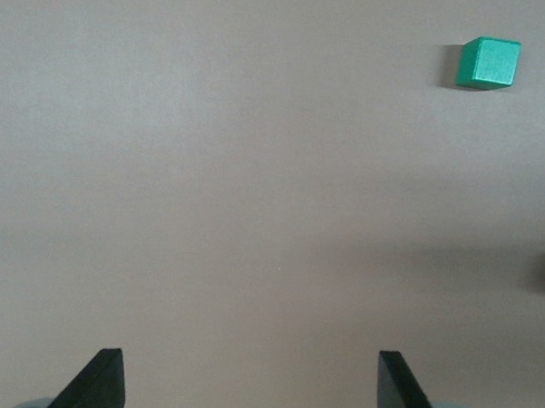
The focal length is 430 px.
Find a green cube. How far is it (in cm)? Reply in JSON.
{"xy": [489, 59], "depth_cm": 49.6}
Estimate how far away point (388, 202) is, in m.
0.574
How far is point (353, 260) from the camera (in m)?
0.588
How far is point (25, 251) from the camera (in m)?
0.588
